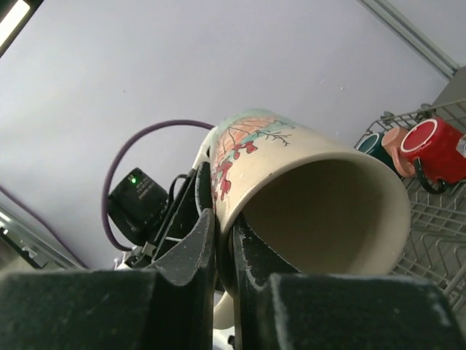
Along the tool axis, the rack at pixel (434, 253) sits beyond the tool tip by eleven centimetres.
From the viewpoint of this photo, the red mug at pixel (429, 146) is forty-five centimetres away.
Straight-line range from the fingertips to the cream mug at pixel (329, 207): eight centimetres.
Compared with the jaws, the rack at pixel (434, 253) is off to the right.
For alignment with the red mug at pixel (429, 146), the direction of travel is right.
